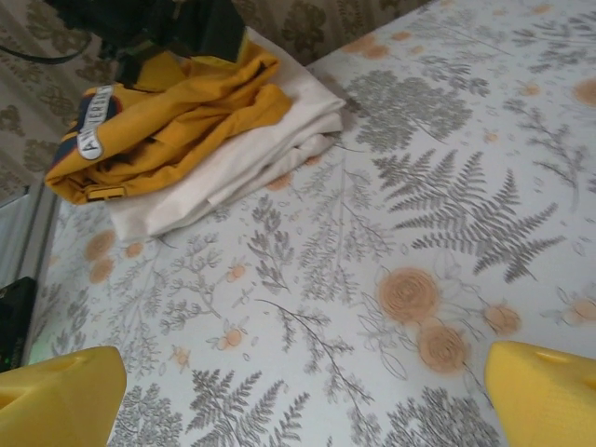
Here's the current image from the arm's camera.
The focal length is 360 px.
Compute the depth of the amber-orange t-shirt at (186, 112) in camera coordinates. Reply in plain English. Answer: The depth is 325mm.
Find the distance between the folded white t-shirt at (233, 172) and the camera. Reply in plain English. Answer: Somewhere near 339mm.
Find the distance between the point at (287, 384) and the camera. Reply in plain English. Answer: Somewhere near 235mm.
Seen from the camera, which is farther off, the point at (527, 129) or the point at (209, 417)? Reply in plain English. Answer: The point at (527, 129), it's more distant.
